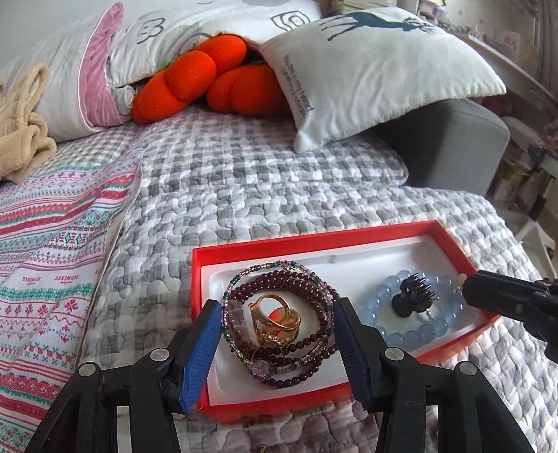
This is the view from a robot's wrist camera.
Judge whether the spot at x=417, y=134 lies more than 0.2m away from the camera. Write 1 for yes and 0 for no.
1
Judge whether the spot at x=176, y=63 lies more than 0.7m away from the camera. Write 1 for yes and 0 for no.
0
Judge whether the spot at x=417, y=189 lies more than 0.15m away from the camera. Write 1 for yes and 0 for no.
1
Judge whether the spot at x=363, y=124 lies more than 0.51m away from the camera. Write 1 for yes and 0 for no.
0
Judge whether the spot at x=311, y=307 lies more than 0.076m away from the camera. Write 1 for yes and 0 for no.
1
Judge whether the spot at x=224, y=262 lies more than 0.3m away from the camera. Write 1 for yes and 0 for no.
0
